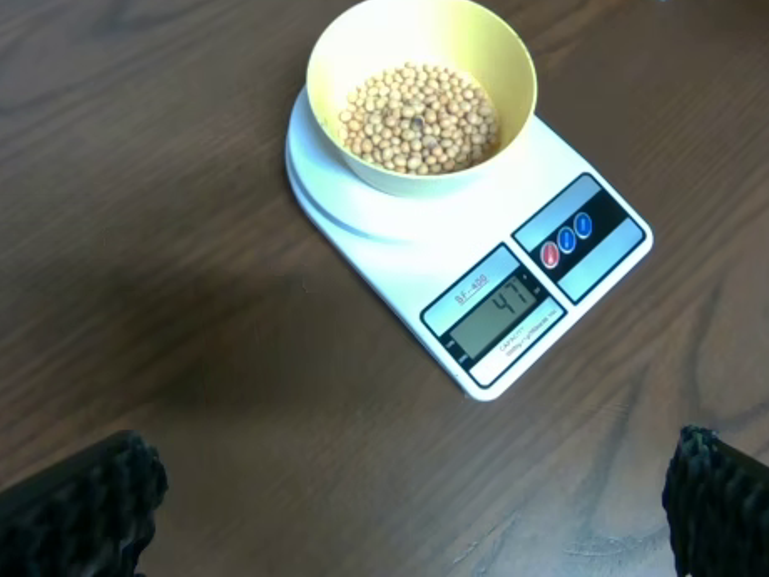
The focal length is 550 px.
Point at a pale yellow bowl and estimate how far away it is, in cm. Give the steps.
Location: (427, 27)
Endpoints: (310, 94), (535, 94)
Span in pixels = 535 - 310 = 225 px
Real span ≈ 11.7 cm
Depth = focal length × real span / span in pixels = 550 × 11.7 / 225 = 28.6 cm
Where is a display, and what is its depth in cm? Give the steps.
Location: (505, 306)
Endpoints: (461, 345), (525, 288)
Span in pixels = √((525 - 461)² + (345 - 288)²) = 86 px
Real span ≈ 4.9 cm
Depth = focal length × real span / span in pixels = 550 × 4.9 / 86 = 31.3 cm
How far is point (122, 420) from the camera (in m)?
0.293
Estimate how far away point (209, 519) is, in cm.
27.7
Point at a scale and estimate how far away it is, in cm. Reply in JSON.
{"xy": [490, 261], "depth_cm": 31.0}
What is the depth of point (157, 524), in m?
0.275
